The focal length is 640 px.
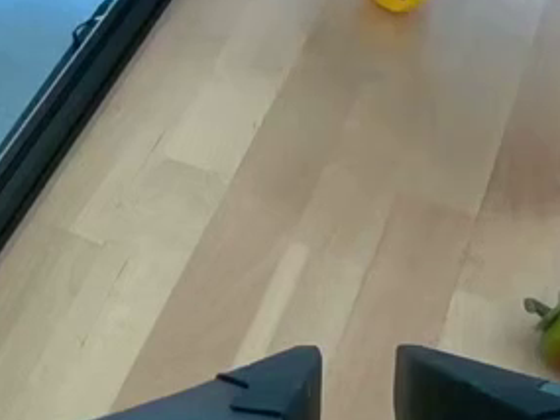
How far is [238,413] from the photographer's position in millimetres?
65

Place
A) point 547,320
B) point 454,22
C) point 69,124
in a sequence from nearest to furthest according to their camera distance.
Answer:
point 547,320
point 69,124
point 454,22

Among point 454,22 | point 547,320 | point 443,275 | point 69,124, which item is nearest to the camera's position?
point 547,320

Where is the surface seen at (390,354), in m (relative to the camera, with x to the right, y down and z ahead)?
(0.057, 0.075, 0.325)

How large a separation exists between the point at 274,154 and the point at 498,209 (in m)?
0.138

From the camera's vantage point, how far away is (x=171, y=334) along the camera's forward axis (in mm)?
334

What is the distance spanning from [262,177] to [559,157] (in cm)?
18.3

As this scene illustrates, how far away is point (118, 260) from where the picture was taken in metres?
0.358

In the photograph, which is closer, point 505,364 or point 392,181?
point 505,364

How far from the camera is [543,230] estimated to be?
363 mm

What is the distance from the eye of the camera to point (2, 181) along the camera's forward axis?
370 millimetres

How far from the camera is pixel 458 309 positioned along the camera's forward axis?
0.338m

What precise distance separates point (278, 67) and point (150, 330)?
0.199 m

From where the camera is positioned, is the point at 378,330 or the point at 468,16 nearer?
the point at 378,330

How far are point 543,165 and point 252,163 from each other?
0.178 metres

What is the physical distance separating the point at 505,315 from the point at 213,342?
158 millimetres

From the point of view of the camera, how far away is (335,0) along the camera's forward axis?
0.467 meters

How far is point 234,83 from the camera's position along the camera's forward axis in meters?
0.428

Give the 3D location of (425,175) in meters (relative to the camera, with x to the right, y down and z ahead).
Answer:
(0.088, -0.020, 0.385)

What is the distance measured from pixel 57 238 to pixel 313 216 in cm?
14.6

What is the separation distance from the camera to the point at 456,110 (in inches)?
16.21

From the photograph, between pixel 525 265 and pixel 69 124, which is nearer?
pixel 525 265

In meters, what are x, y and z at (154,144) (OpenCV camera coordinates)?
(-0.077, -0.040, 0.402)
